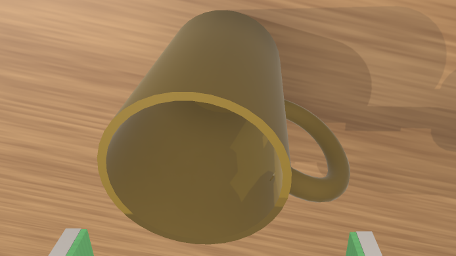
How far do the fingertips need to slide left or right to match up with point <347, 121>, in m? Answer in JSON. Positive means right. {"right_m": 0.074}
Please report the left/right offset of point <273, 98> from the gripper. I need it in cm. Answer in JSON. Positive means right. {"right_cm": 1.9}
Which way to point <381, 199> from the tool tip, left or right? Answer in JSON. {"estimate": "right"}
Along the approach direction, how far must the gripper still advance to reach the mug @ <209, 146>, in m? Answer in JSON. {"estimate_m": 0.065}
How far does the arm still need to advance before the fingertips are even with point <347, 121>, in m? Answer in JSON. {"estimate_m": 0.103}
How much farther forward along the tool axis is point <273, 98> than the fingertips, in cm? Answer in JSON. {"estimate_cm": 2.4}
